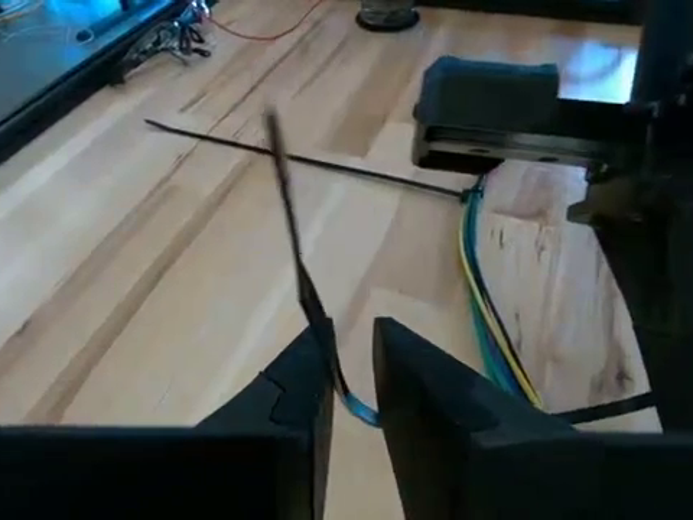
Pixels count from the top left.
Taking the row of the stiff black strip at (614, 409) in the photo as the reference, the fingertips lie above it.
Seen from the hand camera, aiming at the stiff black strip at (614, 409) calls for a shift down.
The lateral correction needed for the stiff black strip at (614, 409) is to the right.
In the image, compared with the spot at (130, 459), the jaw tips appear higher.
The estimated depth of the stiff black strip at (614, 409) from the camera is 20.9 centimeters.
